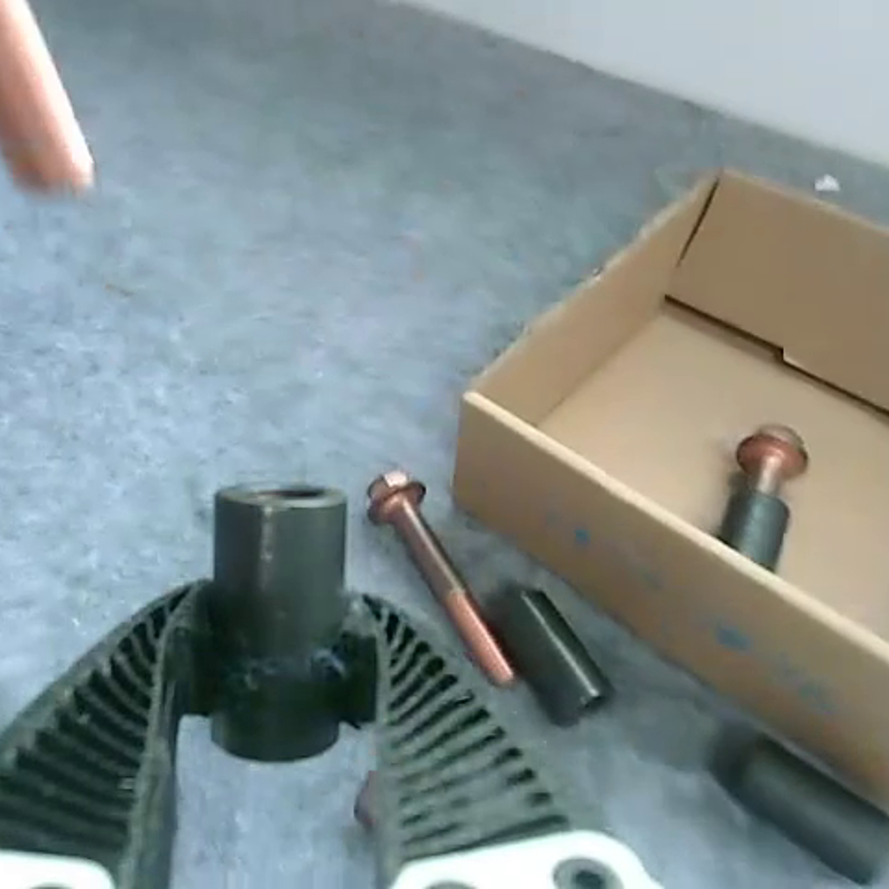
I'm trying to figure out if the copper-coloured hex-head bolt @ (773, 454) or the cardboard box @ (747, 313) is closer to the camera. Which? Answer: the copper-coloured hex-head bolt
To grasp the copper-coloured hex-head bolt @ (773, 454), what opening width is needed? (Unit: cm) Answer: 2.1 cm
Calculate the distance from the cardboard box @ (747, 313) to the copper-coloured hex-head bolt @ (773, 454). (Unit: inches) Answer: 2.9 in
